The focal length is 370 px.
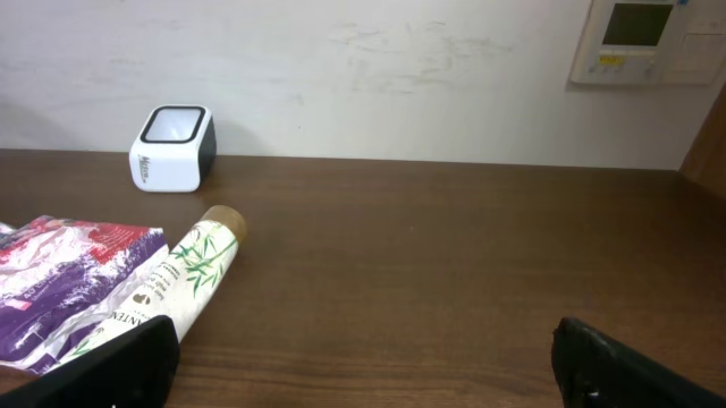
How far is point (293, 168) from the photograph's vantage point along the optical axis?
59.0 cm

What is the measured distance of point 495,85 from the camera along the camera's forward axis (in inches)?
22.44

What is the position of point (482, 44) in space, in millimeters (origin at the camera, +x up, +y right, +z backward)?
(233, 182, -541)

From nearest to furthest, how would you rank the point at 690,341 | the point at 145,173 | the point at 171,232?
the point at 690,341
the point at 171,232
the point at 145,173

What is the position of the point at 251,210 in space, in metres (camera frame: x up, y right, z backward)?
(-0.010, -0.139, -0.472)

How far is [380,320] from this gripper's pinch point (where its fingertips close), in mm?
234

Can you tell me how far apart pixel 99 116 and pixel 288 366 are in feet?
1.822

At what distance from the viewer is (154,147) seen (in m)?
0.481

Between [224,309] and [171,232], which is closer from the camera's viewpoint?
[224,309]

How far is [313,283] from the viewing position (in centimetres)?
35.6

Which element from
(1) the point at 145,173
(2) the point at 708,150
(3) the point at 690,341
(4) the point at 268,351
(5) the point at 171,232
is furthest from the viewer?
(2) the point at 708,150

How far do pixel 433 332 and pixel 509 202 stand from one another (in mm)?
278

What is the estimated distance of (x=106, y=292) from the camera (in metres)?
0.278

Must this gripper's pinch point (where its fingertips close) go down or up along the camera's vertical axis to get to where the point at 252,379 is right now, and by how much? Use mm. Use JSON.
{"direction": "down", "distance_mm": 94}

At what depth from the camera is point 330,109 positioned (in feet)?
1.934

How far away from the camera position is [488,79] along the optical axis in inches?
22.28

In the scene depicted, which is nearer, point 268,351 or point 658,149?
point 268,351

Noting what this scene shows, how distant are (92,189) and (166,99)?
17.6 cm

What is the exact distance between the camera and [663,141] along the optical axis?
2.016 feet

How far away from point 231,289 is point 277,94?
342 millimetres

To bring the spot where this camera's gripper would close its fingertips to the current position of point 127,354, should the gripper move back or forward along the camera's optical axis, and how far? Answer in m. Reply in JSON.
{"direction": "back", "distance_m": 0.018}

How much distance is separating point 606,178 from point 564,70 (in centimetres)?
19.1

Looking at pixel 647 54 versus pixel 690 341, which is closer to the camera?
pixel 690 341

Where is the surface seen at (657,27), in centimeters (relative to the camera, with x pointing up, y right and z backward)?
(25.0, 42.6, -52.1)

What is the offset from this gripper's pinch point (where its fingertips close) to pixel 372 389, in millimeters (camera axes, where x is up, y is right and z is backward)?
(-99, 9, -167)

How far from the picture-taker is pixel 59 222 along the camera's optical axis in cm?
33.1

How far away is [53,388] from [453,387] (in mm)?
258
